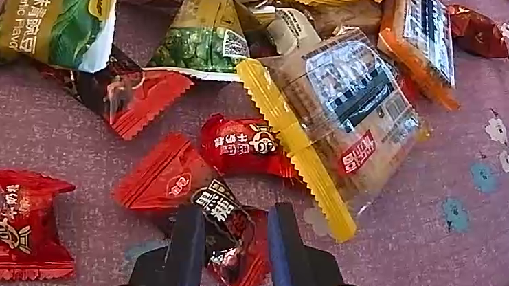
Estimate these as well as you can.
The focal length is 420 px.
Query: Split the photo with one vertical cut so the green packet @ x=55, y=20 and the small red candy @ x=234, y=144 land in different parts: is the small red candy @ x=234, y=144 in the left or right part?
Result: Right
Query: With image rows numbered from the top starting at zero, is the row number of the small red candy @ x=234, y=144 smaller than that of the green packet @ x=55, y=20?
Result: No
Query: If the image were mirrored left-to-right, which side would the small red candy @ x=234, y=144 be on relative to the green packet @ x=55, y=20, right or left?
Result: Left
